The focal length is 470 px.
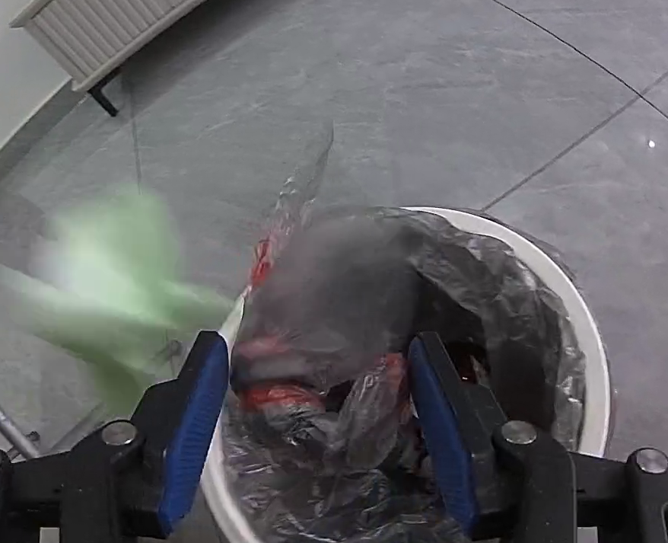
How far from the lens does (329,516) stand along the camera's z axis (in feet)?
0.812

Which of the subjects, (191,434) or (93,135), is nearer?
(191,434)

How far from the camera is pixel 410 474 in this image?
31.9 cm

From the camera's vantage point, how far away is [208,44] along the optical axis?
3.537ft

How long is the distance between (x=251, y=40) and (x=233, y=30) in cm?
11.2

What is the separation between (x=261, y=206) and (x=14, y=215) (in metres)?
0.952

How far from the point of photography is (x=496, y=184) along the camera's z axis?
1.899 ft

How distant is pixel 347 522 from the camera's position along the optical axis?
244 mm

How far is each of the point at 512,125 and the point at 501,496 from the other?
632 mm

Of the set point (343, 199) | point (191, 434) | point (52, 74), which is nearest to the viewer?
point (191, 434)

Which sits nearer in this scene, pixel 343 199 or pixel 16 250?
pixel 343 199

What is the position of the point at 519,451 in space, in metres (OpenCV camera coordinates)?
(0.033, 0.033, 0.075)

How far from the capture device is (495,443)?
0.079 metres

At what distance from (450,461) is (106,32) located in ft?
3.971

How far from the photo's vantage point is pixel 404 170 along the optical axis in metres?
0.650

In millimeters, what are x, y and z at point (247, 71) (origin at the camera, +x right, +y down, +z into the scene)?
(-186, -427, 935)

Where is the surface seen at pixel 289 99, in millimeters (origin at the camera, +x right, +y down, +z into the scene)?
(-82, -318, 829)

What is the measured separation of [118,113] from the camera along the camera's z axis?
1120 millimetres

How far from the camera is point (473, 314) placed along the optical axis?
0.860ft

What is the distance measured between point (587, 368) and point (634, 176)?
0.423 m

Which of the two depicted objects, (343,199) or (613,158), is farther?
(343,199)

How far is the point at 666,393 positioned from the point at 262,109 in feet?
2.613

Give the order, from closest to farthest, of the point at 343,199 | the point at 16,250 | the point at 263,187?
1. the point at 343,199
2. the point at 263,187
3. the point at 16,250
